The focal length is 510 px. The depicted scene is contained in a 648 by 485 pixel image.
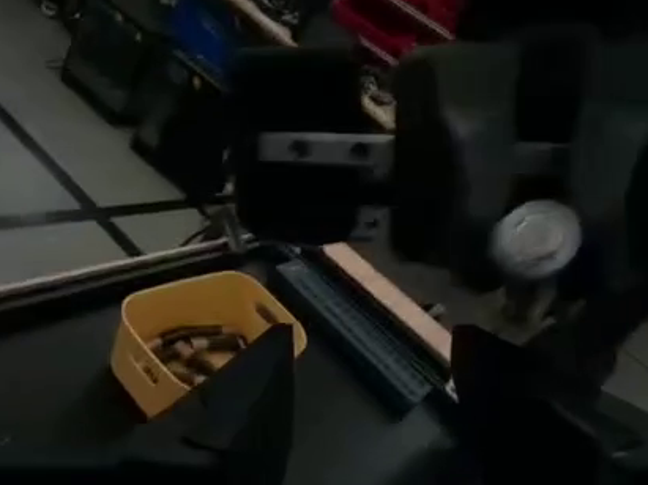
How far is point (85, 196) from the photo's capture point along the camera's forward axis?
2.074 m

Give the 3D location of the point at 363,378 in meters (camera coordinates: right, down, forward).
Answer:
(0.043, 0.149, 0.554)

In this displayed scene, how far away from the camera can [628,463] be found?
54 mm

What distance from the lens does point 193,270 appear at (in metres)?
0.542

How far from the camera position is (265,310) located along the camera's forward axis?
0.484 metres

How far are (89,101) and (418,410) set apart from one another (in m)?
2.725

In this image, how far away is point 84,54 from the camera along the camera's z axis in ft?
8.970

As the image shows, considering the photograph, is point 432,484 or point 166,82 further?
point 166,82

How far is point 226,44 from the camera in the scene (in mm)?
3136

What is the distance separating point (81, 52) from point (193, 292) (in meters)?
2.785

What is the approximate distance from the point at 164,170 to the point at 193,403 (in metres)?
2.629

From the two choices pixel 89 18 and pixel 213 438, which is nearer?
pixel 213 438

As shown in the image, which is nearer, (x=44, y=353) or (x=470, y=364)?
(x=470, y=364)

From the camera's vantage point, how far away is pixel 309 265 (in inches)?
26.26

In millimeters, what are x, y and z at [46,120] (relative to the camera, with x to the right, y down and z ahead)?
(-1285, -565, 2375)

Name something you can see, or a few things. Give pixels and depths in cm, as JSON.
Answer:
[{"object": "yellow bin", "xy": [189, 340], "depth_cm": 44.6}]

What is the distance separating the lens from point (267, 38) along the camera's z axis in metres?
3.090

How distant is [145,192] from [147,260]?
1.939m
